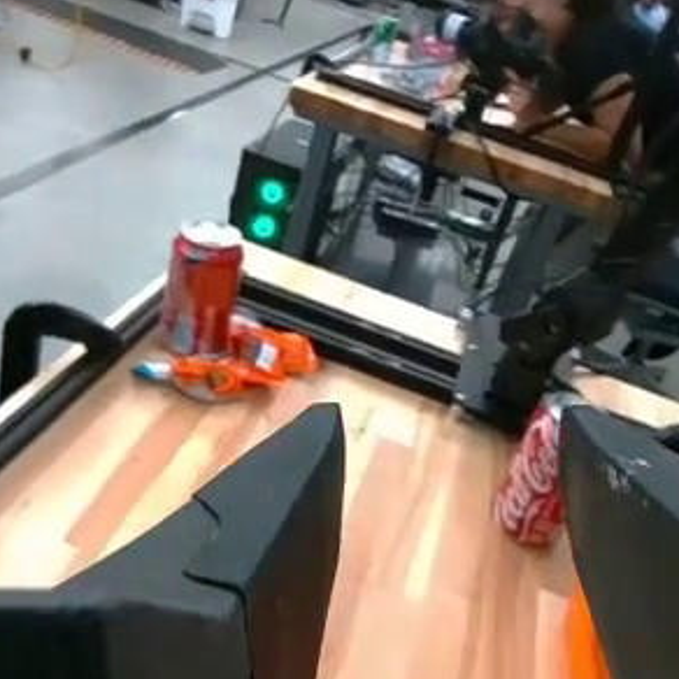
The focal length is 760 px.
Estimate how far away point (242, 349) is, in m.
0.72
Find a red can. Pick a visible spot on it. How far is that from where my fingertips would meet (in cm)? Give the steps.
Where the fingertips would meet: at (460, 445), depth ~ 11.0 cm
Red can: at (203, 287), depth ~ 68.2 cm
Forward = object depth - fingertip depth = 68.2 - 11.0 = 57.2 cm
Right of the fingertips ~ -17.9 cm
Down from the fingertips ~ -4.3 cm
Total distance = sqrt(forward**2 + right**2 + down**2) = sqrt(57.2**2 + (-17.9)**2 + (-4.3)**2) = 60.1 cm
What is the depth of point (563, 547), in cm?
65.2
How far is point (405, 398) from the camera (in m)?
0.77
